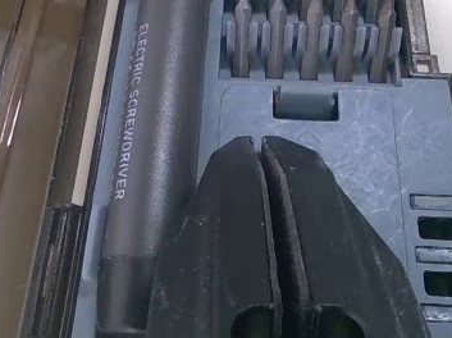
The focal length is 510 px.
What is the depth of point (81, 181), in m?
0.122
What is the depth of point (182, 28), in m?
0.112
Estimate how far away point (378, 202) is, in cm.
10.2
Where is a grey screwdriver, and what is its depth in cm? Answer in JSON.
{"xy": [154, 170], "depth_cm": 9.6}
